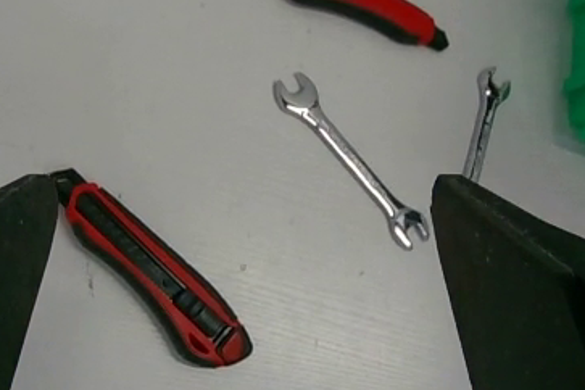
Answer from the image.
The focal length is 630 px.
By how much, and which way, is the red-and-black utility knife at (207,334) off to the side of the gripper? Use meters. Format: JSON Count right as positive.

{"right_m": -0.029}

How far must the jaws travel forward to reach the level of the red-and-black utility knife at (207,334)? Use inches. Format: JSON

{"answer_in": 2.1}

